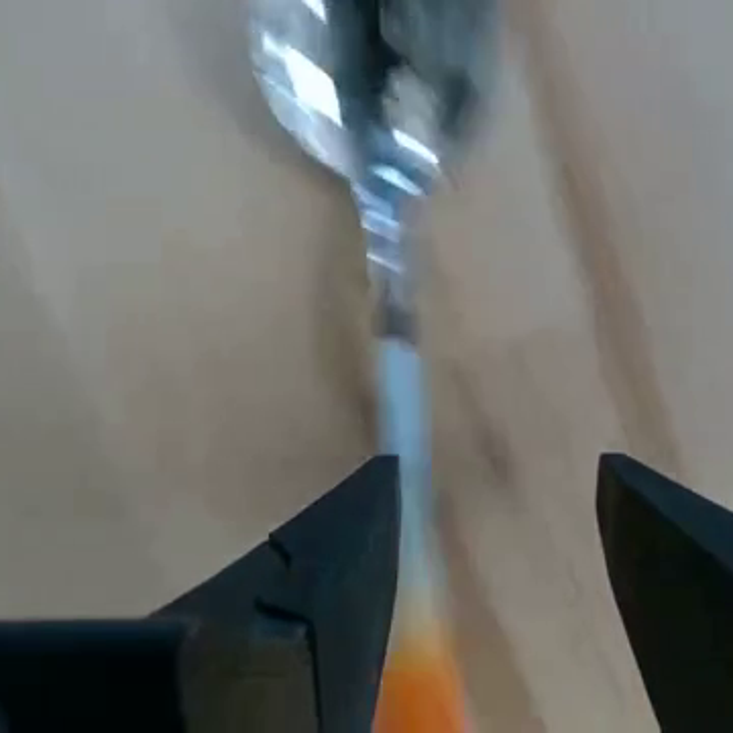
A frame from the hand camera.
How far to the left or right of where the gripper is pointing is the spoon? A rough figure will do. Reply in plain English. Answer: I need to move sideways to line up with the spoon, and the move is 21 mm left.
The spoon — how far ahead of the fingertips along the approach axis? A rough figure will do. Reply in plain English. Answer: For the fingertips to be even with the spoon, the arm must advance 8 mm.
